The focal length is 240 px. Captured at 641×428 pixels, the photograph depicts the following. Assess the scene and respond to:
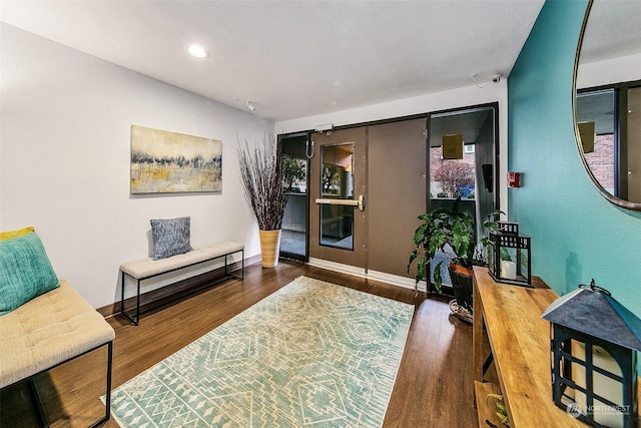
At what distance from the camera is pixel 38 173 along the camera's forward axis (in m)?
1.93

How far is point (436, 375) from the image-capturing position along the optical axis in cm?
162

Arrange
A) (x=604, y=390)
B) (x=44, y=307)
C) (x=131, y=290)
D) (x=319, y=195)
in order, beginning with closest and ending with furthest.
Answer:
(x=604, y=390) → (x=44, y=307) → (x=131, y=290) → (x=319, y=195)

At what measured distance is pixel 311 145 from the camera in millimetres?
3961

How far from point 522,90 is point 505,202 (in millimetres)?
1109

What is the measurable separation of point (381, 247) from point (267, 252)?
1.76m

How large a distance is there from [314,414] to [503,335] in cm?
107

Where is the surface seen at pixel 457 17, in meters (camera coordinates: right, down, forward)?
(0.94, -1.35, 1.65)

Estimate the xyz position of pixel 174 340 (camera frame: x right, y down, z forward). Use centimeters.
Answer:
(-120, 104, 197)

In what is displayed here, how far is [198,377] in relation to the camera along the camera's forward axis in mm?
1565

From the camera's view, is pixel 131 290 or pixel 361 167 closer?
pixel 131 290

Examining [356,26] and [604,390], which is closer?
[604,390]

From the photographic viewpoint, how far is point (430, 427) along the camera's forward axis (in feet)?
4.13

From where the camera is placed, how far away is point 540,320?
0.95m

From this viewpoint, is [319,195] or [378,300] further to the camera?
[319,195]

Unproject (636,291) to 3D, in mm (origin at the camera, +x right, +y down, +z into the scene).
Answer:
(1013, 247, 766)

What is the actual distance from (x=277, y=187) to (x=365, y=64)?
2.13 m

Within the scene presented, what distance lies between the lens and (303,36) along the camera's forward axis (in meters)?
1.86

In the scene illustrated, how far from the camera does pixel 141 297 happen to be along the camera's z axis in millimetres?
2562

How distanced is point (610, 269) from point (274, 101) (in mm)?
3388

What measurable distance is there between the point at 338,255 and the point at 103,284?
2.80 meters

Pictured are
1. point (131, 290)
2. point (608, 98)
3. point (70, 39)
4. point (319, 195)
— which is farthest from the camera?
point (319, 195)

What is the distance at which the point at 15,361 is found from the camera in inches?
41.9
